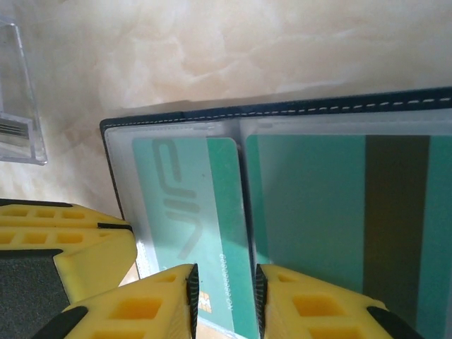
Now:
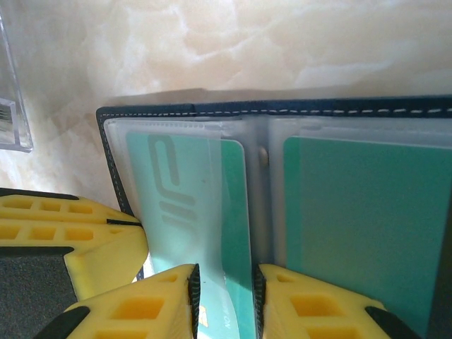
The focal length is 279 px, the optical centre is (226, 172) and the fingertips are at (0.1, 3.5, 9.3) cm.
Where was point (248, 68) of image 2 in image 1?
[235, 86]
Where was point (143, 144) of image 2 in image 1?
[148, 148]
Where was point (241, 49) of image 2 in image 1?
[229, 71]
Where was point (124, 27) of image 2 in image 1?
[131, 53]
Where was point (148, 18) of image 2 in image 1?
[152, 46]
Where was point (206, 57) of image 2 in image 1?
[201, 78]
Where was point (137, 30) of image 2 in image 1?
[142, 56]
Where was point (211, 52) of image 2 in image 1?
[205, 74]
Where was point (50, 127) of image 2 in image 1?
[63, 141]
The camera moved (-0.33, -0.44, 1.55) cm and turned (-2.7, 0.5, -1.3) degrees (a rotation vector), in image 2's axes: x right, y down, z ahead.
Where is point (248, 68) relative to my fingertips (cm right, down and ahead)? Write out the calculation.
Same point in image 1: (235, 86)
Lens distortion: small
Without the rotation = (235, 86) rotated by (2.7, -0.5, 1.3) degrees = (235, 72)
Shift in x = 235 - 248 = -13 px
Pixels from centre = 235 - 226 = 9 px
Depth = (focal length * move right - pixels from centre * move ahead) / shift = (279 * (-0.33) - 9 * 1.55) / (-13) = (-92.07 - 13.95) / (-13) = -106.02 / (-13) = 8.2 cm
Right of the camera = (x - centre x) * depth / focal length = (248 - 226) * 8.2 / 279 = 0.6 cm
Down from the camera = (y - centre y) * depth / focal length = (68 - 172) * 8.2 / 279 = -3.1 cm
Offset = (right, down, depth) - fingertips = (0.6, -3.1, 8.2) - (0.1, 3.5, 9.3) = (0.5, -6.6, -1.1) cm
Between the fingers? no
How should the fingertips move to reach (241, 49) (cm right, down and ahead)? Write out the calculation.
Same point in image 1: (229, 71)
Lens distortion: small
Without the rotation = (229, 71) rotated by (2.7, -0.5, 1.3) degrees = (229, 56)
Shift in x = 229 - 241 = -12 px
Pixels from centre = 229 - 226 = 3 px
Depth = (focal length * move right - pixels from centre * move ahead) / shift = (279 * (-0.33) - 3 * 1.55) / (-12) = (-92.07 - 4.65) / (-12) = -96.72 / (-12) = 8.1 cm
Right of the camera = (x - centre x) * depth / focal length = (241 - 226) * 8.1 / 279 = 0.4 cm
Down from the camera = (y - centre y) * depth / focal length = (49 - 172) * 8.1 / 279 = -3.6 cm
Offset = (right, down, depth) - fingertips = (0.4, -3.6, 8.1) - (0.1, 3.5, 9.3) = (0.3, -7.1, -1.2) cm
Between the fingers? no
